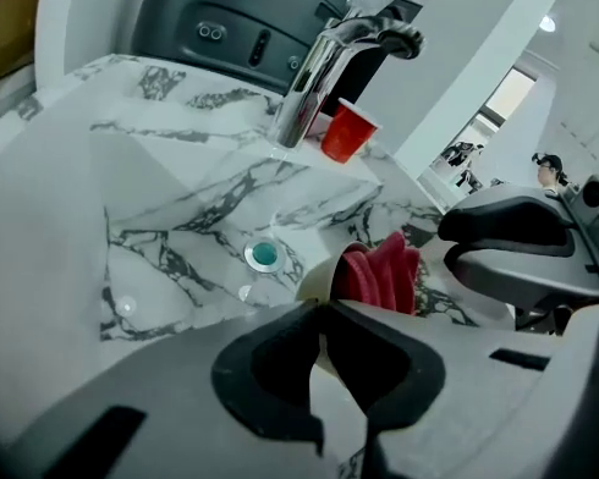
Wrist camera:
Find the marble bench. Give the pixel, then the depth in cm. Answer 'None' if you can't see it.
<172, 121>, 14.1 cm
